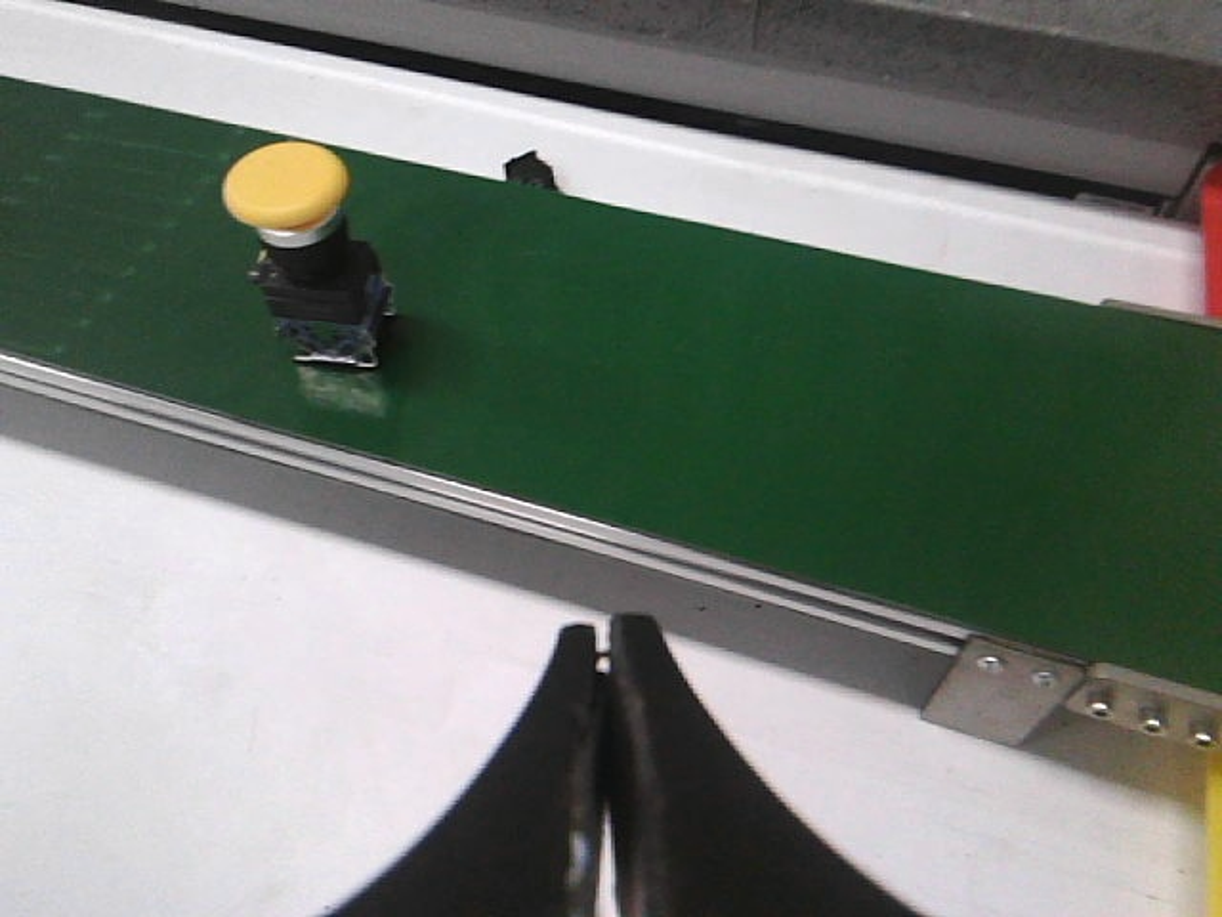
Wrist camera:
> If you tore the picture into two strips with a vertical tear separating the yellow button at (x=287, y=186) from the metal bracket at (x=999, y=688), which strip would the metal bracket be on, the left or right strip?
Right.
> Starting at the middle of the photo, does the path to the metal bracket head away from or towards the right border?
Towards.
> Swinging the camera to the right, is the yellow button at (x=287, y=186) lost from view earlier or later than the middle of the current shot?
Earlier.
